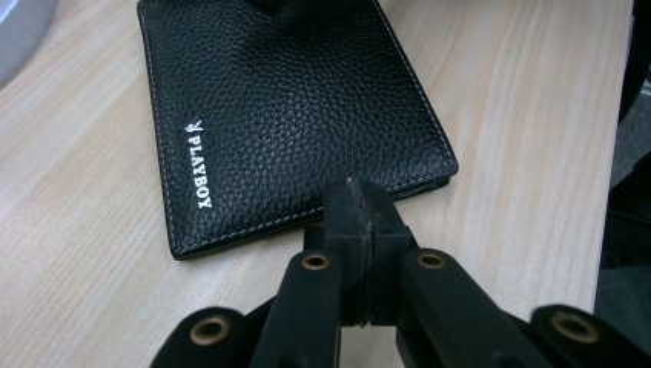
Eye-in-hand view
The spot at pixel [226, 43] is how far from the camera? 138 millimeters.
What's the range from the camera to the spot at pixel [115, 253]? 114 millimeters.
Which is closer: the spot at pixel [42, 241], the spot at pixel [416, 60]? The spot at pixel [42, 241].
